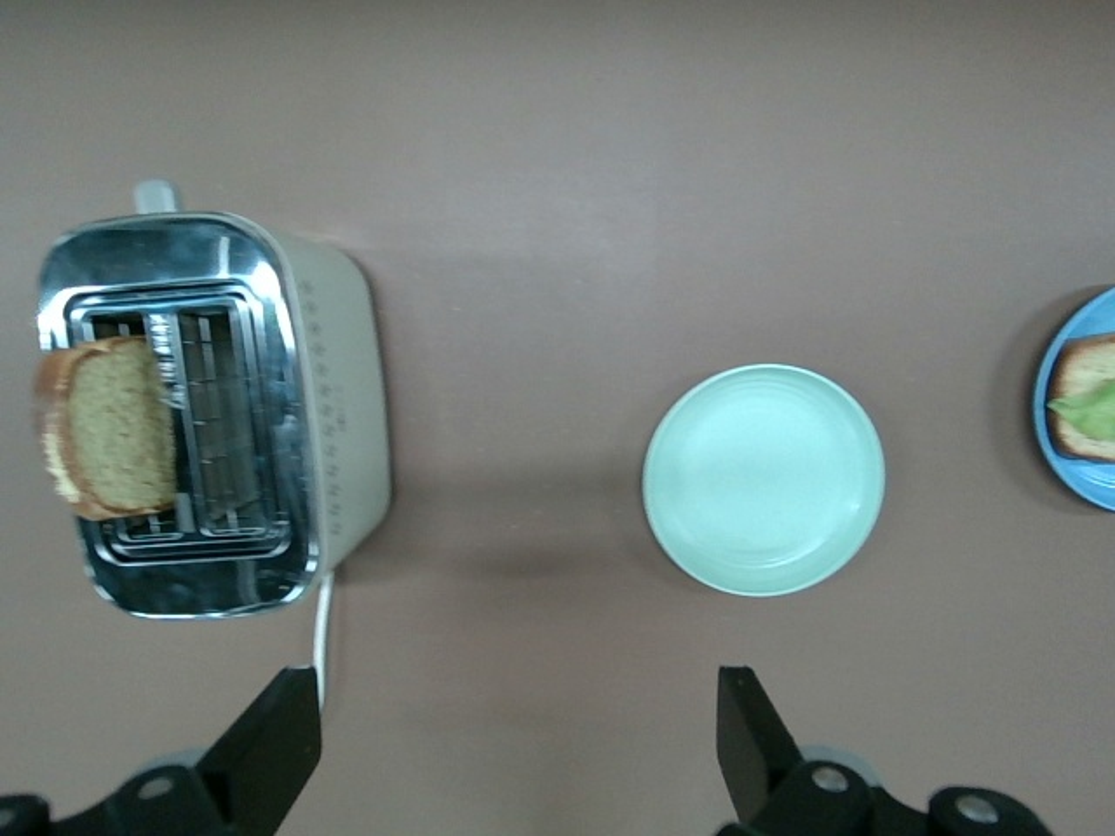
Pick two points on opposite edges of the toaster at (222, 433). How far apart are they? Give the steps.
True size ≈ 24.3 cm
Edge pixels: (189, 212), (250, 612)
Apparent size = √((250 - 189)² + (612 - 212)²) = 405 px
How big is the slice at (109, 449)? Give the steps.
True size ≈ 10.1 cm
Edge pixels: (94, 342), (119, 516)
Apparent size = √((119 - 94)² + (516 - 342)²) = 176 px
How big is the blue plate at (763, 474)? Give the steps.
True size ≈ 20.2 cm
Edge pixels: (643, 479), (884, 479)
Apparent size = 884 - 643 = 241 px
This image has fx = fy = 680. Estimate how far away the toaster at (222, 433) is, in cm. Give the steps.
Depth = focal length × true size / apparent size = 680 × 24.3 / 405 = 40.8 cm
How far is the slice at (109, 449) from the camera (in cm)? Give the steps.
Depth = focal length × true size / apparent size = 680 × 10.1 / 176 = 39.0 cm
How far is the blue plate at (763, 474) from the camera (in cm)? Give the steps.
Depth = focal length × true size / apparent size = 680 × 20.2 / 241 = 57.0 cm
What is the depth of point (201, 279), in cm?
38.9
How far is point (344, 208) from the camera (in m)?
0.562
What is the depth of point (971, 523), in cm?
58.7
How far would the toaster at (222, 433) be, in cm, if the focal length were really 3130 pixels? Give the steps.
Depth = focal length × true size / apparent size = 3130 × 24.3 / 405 = 187.8 cm
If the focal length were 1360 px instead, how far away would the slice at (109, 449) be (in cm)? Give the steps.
Depth = focal length × true size / apparent size = 1360 × 10.1 / 176 = 78.0 cm
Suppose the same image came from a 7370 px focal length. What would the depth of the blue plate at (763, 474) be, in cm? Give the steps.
Depth = focal length × true size / apparent size = 7370 × 20.2 / 241 = 617.7 cm
